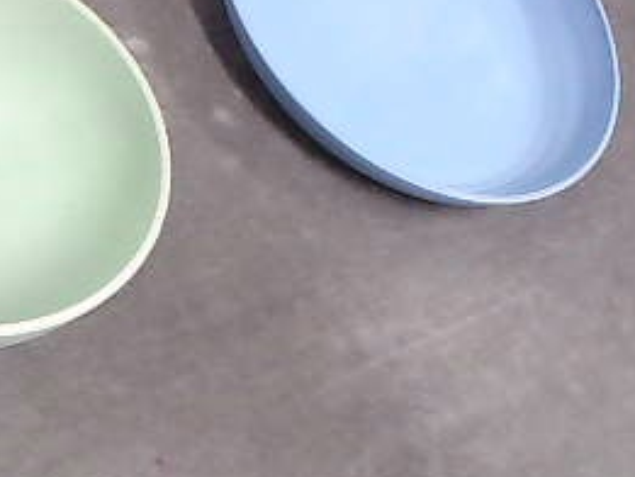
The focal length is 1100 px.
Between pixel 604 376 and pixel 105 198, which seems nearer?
pixel 105 198

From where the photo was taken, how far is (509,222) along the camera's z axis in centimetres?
50.0

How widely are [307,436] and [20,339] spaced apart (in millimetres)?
129

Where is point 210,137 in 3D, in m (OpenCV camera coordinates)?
(-0.042, -0.040, 0.441)

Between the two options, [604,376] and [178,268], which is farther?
[604,376]

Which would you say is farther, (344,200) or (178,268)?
(344,200)

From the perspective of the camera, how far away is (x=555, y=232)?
1.676 feet

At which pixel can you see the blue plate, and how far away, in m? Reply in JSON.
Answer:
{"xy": [419, 6], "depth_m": 0.529}

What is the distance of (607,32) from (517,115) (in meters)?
0.064

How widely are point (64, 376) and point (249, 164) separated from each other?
12.5 centimetres

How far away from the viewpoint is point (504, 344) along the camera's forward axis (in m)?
0.464

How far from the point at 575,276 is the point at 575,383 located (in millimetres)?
54

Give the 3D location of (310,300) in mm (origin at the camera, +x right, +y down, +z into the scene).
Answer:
(-3, 24, 427)

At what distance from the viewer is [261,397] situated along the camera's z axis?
395 mm

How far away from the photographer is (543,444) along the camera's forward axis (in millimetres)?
449

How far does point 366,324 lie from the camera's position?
435mm

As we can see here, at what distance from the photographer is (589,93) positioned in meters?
0.536

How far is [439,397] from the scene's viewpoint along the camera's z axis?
1.425 ft
